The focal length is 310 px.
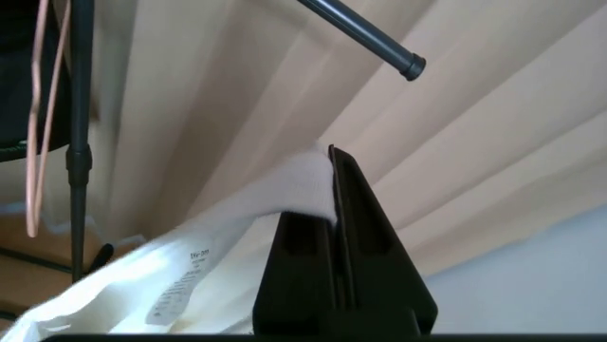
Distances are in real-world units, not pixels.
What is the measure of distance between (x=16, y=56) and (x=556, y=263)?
1149mm

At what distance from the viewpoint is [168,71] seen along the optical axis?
61.3cm

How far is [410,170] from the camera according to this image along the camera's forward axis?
28.82 inches

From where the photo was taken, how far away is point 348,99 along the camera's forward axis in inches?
24.08

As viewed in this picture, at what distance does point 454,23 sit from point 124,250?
1.308 metres

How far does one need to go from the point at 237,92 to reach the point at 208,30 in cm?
12.9

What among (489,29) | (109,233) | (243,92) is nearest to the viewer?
(489,29)

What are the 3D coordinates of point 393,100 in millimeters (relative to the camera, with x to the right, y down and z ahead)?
(179, -141, 603)

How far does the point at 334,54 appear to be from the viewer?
1.812ft

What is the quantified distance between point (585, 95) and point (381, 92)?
0.362 metres

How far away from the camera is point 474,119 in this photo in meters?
0.611

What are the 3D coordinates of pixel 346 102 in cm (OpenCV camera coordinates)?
(8.9, -14.0, 61.5)

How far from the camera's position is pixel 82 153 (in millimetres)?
442

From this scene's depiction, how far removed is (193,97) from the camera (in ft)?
2.231

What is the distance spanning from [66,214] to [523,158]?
141.8 centimetres

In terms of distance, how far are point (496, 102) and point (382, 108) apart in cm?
21.2

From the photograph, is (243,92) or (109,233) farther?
(109,233)

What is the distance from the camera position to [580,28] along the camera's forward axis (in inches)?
18.82

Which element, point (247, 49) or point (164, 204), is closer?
point (247, 49)

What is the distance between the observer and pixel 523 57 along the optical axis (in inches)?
20.31

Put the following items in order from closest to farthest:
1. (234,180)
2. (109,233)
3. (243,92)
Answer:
(243,92) < (234,180) < (109,233)

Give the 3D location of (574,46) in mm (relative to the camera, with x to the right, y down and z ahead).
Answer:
(446, -206, 496)

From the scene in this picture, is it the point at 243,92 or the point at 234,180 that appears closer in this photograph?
the point at 243,92
